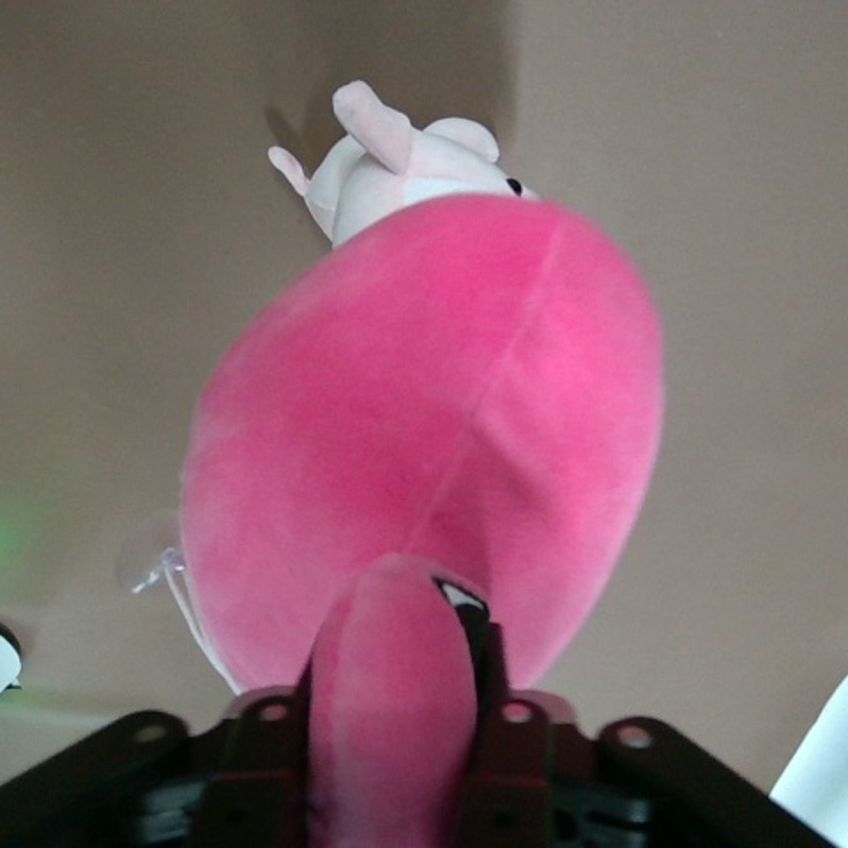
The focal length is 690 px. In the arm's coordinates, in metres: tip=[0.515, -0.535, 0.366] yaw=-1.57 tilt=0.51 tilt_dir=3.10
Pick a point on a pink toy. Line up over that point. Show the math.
Pink toy: at (440, 407)
Spot straight below the gripper: (446, 227)
Gap right in the image ~ 0.007 m
Gap up in the image ~ 0.052 m (as if seen from straight overhead; perspective puts the point's pixel below the landing spot)
Image right, in the arm's axes = (cos(yaw), sin(yaw)) = (cos(-1.57), sin(-1.57)) = (0.001, -1.000)
Image up, in the arm's axes = (-sin(yaw), cos(yaw)) = (1.000, 0.001)
Move = gap right * image right + gap up * image up = 0.007 * (0.001, -1.000) + 0.052 * (1.000, 0.001) = (0.052, -0.007) m
Goal = tip + move = (0.515, -0.535) + (0.052, -0.007) = (0.567, -0.542) m
Length of the move = sqrt(0.052**2 + (-0.007)**2) = 0.052 m
Lined up already (within 0.02 m)? 0.052 >= 0.02, so no
